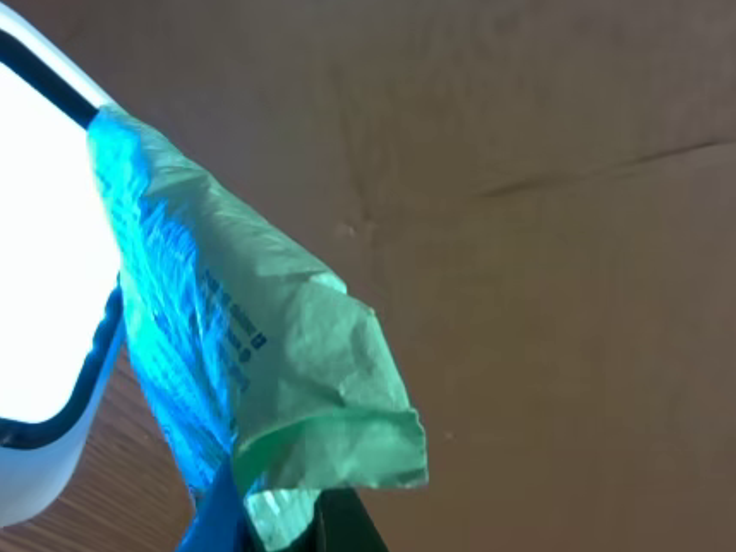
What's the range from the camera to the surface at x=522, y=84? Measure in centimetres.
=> 19.9 cm
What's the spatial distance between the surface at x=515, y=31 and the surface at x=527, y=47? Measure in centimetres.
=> 0.7 cm
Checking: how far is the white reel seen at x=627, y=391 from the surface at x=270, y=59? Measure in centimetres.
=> not found
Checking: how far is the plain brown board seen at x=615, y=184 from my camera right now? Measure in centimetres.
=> 22.5 cm
